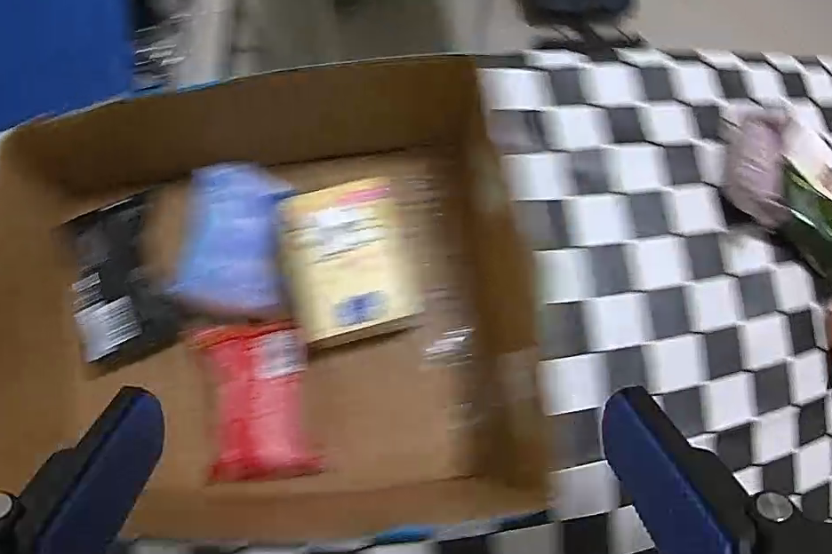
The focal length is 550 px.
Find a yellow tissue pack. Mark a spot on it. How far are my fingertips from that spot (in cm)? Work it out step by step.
Where the fingertips would meet: pixel (378, 372), depth ≈ 13.1 cm
Yellow tissue pack: pixel (354, 259), depth ≈ 32.8 cm
Ahead = object depth − fingertip depth = 32.8 − 13.1 = 19.7 cm
Right of the fingertips ≈ -1.5 cm
Down from the fingertips ≈ -1.7 cm
Straight-line distance = √(ahead² + right² + down²) = √(19.7² + (-1.5)² + (-1.7)²) = 19.8 cm
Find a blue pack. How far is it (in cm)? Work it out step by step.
Position in the image: (234, 241)
Edges: (224, 163), (225, 319)
Span in pixels = √((225 − 224)² + (319 − 163)²) = 156 px
True span ≈ 10.6 cm
Depth = focal length × true span / span in pixels = 550 × 10.6 / 156 = 37.4 cm
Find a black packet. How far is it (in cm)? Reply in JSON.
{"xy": [108, 281], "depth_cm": 36.0}
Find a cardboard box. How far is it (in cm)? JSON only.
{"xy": [491, 269], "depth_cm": 33.5}
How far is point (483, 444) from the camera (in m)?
0.335
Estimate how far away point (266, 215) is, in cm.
36.3
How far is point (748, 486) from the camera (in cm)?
31.4
